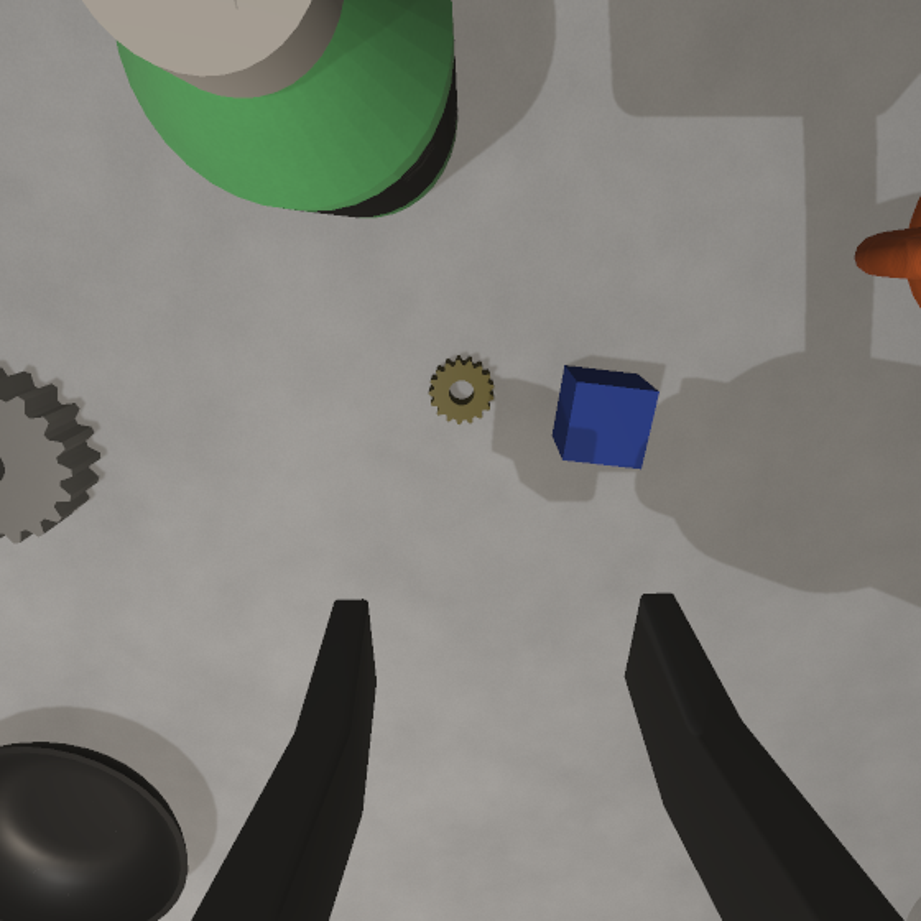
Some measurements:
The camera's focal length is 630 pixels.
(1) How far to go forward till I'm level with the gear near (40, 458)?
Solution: 10 centimetres.
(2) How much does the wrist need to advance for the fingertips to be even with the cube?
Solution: 9 centimetres.
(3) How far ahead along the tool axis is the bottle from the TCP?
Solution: 2 centimetres.
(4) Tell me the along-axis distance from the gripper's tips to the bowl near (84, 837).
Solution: 7 centimetres.
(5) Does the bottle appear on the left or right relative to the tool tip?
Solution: Left.
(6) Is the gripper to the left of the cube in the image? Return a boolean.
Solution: True
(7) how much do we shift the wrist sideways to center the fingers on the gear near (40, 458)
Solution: 14 centimetres left.
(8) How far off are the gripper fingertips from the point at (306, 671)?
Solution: 16 centimetres.
